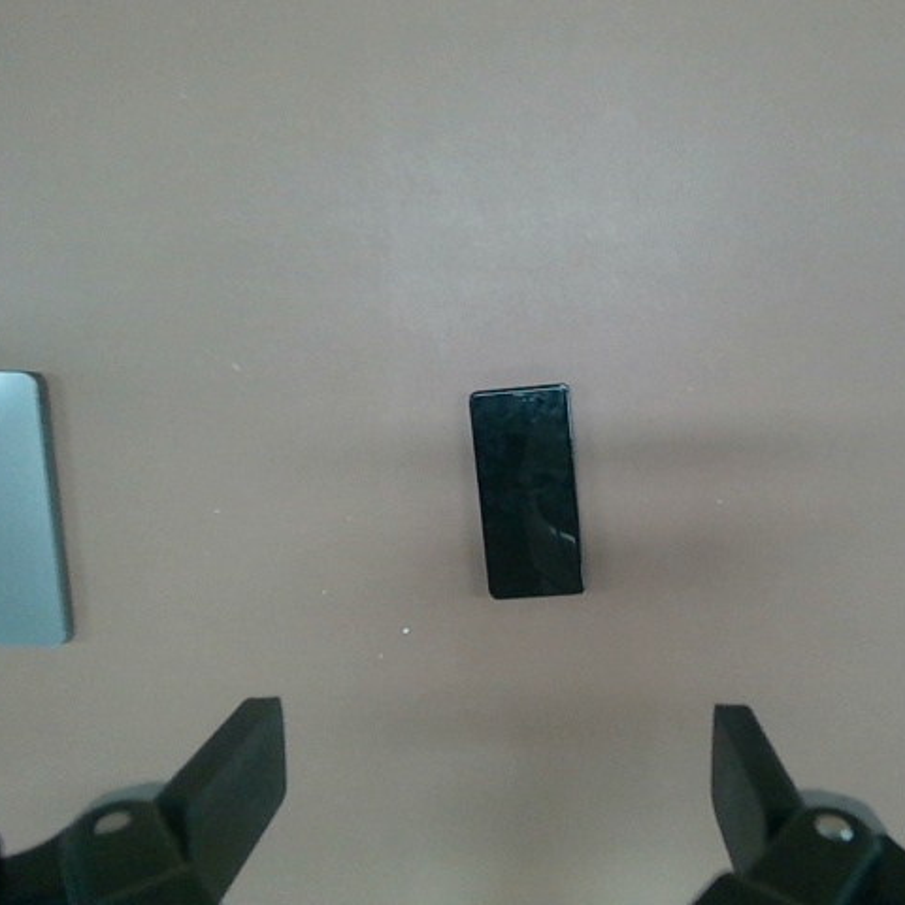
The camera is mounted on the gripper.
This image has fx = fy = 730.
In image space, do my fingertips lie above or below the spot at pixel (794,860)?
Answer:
above
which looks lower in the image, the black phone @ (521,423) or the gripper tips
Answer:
the gripper tips
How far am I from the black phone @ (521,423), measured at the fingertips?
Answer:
approximately 0.373 m
